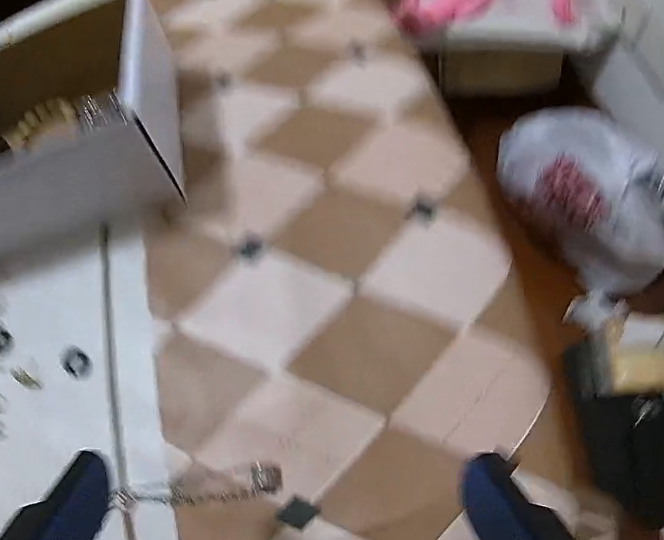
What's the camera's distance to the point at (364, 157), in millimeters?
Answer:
240 mm.
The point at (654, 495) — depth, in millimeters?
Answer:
506 mm.
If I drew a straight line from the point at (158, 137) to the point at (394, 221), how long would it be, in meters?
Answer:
0.117 m.
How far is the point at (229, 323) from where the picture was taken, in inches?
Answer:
8.2 in.
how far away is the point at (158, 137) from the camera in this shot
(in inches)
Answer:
8.1 in.
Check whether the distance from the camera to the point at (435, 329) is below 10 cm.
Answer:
Nope.
